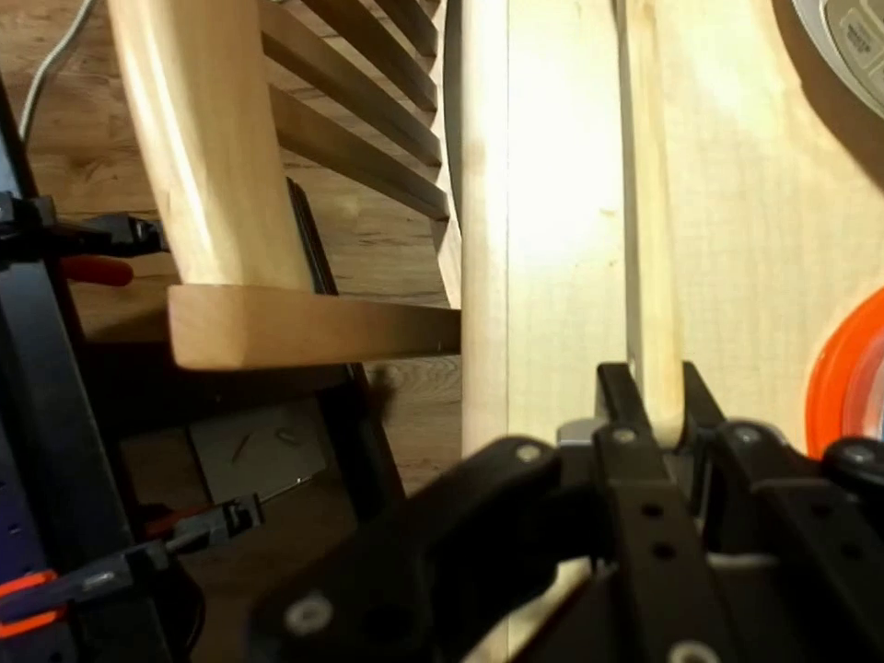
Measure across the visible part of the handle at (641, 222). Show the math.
Real size ≈ 1.2 cm
Edges: (624, 224), (671, 220)
Size in the image = √((671 - 624)² + (224 - 220)²) = 47 px
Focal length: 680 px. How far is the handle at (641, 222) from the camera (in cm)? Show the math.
Distance from the camera = focal length · real size / size in the image = 680 · 1.2 / 47 = 17.4 cm
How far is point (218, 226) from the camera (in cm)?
25.7
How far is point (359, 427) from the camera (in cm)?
109.8
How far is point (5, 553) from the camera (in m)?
0.384
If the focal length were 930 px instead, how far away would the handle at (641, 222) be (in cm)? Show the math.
Distance from the camera = focal length · real size / size in the image = 930 · 1.2 / 47 = 23.7 cm
